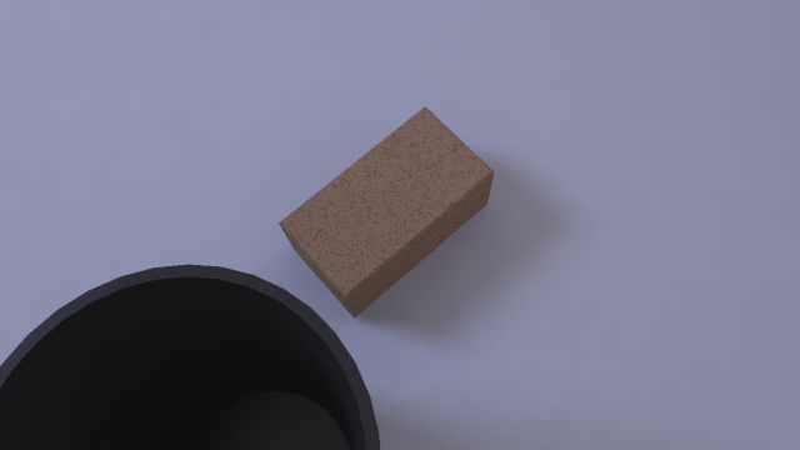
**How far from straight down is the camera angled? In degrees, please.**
21°

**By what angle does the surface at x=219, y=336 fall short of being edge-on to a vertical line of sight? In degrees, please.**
8°

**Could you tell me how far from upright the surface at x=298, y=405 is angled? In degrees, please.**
90°

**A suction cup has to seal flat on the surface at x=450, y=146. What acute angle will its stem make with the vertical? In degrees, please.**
0°

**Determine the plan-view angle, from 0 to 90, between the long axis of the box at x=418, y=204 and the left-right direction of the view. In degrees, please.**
41°

